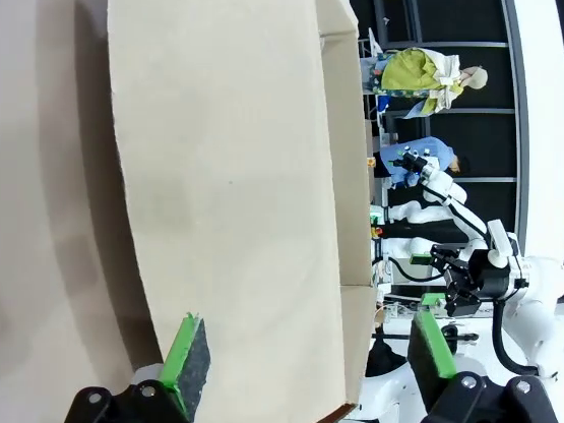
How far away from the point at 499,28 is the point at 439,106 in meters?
2.238

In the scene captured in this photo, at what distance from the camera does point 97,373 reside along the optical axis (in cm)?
15.6

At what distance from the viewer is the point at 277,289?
20.8 centimetres

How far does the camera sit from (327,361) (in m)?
0.240

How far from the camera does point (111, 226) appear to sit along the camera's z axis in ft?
0.579

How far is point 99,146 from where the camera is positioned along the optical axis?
0.554 ft

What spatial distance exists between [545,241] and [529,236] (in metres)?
0.253

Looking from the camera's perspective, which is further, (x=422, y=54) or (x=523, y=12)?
(x=523, y=12)

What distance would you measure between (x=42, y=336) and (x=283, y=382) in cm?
14.7

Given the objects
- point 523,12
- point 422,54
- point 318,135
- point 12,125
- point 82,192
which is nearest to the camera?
point 12,125

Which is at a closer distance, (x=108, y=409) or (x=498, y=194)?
(x=108, y=409)

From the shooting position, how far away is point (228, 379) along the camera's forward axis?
7.55 inches

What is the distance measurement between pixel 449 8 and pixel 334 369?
16.246 feet

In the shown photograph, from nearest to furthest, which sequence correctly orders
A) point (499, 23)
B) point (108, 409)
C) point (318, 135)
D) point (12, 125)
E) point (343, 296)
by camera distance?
point (108, 409) < point (12, 125) < point (318, 135) < point (343, 296) < point (499, 23)

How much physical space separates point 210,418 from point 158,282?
0.090 meters

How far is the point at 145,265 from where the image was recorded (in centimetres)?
16.0

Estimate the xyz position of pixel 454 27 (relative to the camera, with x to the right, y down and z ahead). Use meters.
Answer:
(2.154, -2.334, 3.894)

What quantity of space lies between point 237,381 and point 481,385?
14.4 cm

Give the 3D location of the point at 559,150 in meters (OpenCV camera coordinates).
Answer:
(3.446, -0.785, 3.631)

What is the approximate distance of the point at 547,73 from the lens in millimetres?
3457

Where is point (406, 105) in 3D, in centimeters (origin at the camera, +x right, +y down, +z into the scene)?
(136.2, -117.3, 377.4)

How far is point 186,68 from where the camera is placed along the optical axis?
162 millimetres
